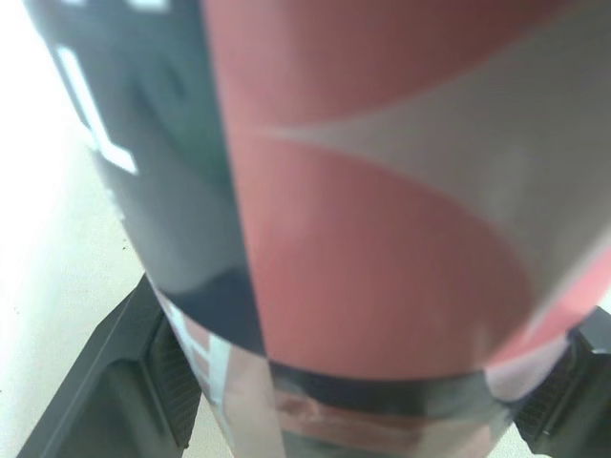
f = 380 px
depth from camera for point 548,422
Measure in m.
Its depth is about 0.064 m.
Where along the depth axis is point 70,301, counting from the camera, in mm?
About 113 mm.
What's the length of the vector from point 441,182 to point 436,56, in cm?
About 1.3 cm apart.
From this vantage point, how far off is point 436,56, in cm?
Roughly 3.8 cm from the viewpoint.
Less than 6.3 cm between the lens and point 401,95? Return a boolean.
True
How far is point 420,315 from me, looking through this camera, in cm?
I'd say 5.0 cm.
